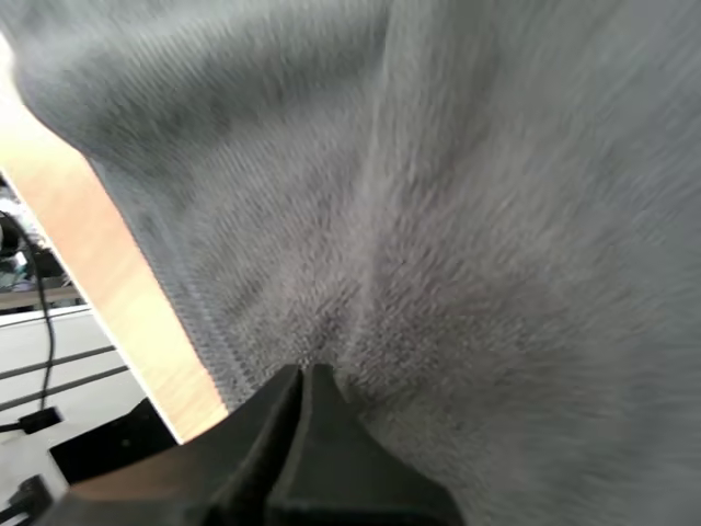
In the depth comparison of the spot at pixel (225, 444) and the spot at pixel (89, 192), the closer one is the spot at pixel (225, 444).
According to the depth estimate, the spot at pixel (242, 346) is 12.8 centimetres from the camera.
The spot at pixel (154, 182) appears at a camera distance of 13.8 centimetres.
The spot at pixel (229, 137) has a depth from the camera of 12.9 centimetres.
